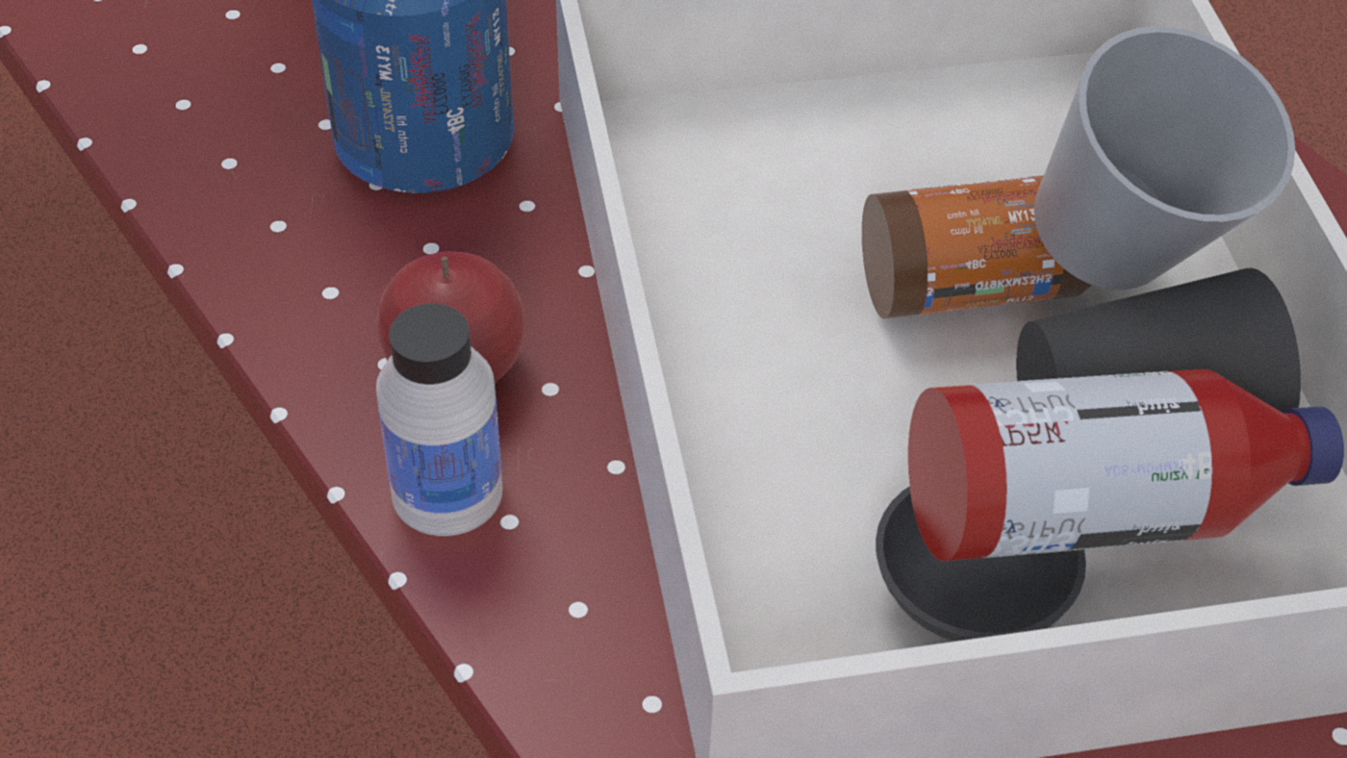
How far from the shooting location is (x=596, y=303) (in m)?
0.866

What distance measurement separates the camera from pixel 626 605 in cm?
75.7

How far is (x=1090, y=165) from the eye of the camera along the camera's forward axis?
0.750 m

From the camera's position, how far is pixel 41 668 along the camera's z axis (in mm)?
1517

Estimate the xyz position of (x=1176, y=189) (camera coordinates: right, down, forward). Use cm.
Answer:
(21.7, -8.2, 82.7)

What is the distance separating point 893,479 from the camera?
79.7 cm

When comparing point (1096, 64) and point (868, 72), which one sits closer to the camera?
point (1096, 64)

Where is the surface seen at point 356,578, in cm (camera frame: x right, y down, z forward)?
(-26.1, 16.4, 158.0)

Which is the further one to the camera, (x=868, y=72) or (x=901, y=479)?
(x=868, y=72)

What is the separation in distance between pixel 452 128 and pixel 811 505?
248mm

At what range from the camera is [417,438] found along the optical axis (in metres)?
0.733

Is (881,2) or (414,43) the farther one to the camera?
(881,2)

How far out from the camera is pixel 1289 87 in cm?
202.1

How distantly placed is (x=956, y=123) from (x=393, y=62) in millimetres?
283

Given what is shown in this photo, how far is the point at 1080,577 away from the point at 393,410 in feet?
0.883

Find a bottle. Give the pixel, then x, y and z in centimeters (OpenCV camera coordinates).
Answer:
(439, 423), at (-8.9, 1.7, 72.7)

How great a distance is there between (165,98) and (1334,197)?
0.574 m

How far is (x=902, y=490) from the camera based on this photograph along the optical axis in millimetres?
794
